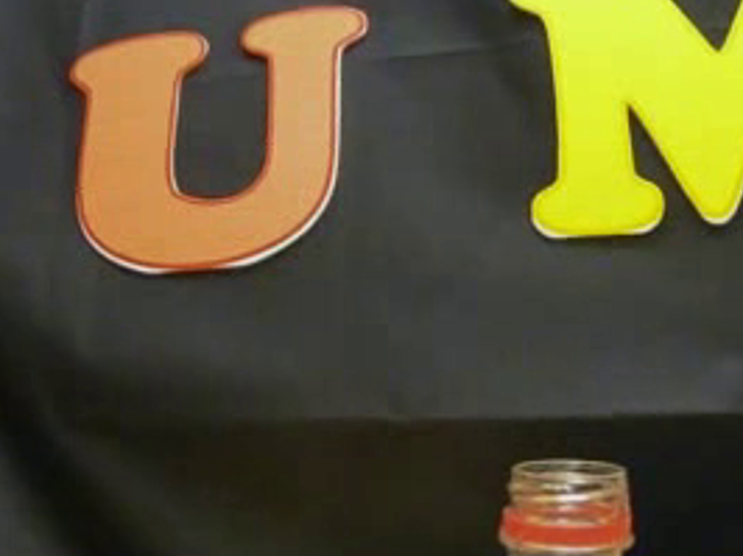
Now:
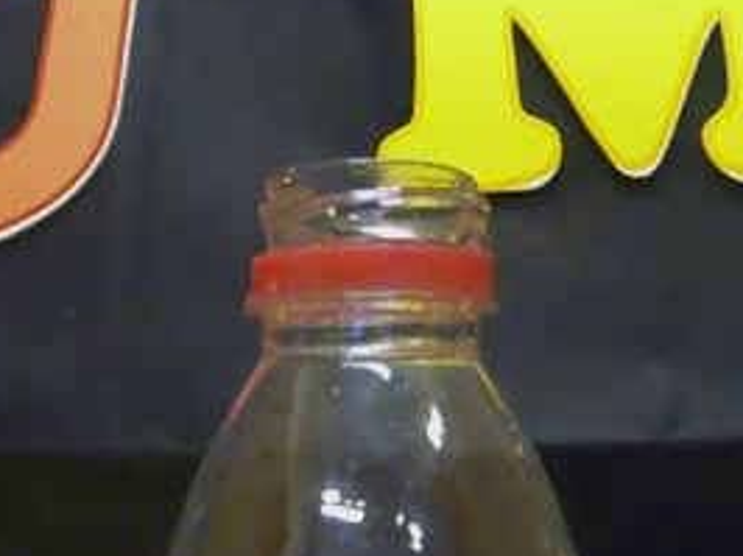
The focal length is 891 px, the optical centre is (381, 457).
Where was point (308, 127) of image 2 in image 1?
[478, 183]
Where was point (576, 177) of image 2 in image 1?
[674, 224]
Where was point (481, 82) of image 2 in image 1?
[605, 153]
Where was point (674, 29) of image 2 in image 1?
out of view
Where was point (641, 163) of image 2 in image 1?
[720, 214]
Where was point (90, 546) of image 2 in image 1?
[322, 491]
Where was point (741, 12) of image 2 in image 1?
out of view
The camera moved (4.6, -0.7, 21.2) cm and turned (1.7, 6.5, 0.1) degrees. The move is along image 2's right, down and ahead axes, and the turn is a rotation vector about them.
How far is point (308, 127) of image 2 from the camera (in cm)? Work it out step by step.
Same point in image 1: (478, 183)
Lens distortion: too large to triangulate
Depth: about 51.0 cm
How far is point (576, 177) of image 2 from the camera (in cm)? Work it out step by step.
Same point in image 1: (674, 224)
Lens distortion: too large to triangulate
Depth: about 48.9 cm
